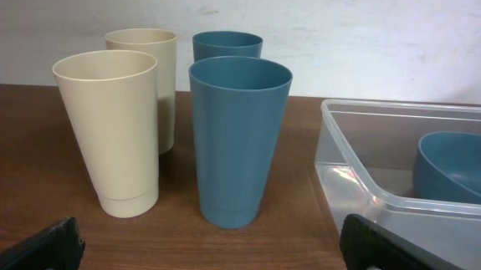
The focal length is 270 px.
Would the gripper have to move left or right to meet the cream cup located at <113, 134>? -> left
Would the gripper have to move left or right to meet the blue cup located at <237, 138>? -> right
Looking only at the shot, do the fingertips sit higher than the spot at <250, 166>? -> no
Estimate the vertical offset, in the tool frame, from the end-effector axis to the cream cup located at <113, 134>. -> down by 3.4 cm
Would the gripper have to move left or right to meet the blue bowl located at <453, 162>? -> right
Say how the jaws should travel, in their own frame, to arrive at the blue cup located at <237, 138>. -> right by 2.0 cm / down by 3.0 cm / forward by 13.1 cm
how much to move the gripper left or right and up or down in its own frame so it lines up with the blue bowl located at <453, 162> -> right by 31.9 cm / down by 11.9 cm
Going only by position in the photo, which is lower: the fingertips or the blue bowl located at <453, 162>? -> the fingertips
